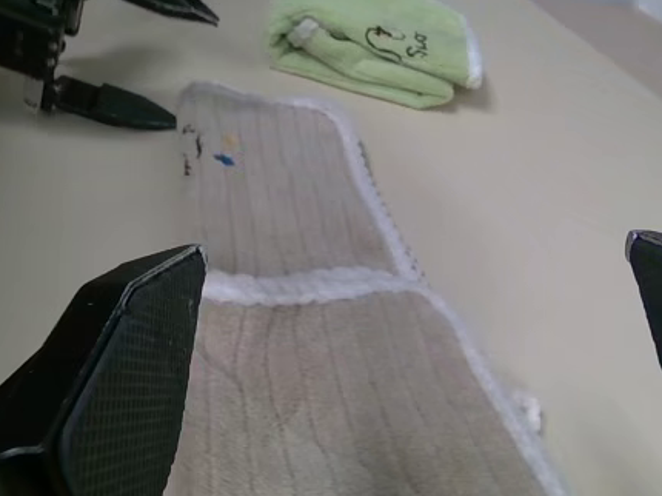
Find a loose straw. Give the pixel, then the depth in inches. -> I can't find the loose straw in this picture.
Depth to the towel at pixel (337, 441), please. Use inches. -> It's roughly 8.8 inches from the lens.
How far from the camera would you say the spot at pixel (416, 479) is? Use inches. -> The depth is 8.4 inches.
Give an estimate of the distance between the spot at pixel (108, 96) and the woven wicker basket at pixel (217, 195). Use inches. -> There isn't a woven wicker basket in this view.
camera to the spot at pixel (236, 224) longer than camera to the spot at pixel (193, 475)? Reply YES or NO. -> YES
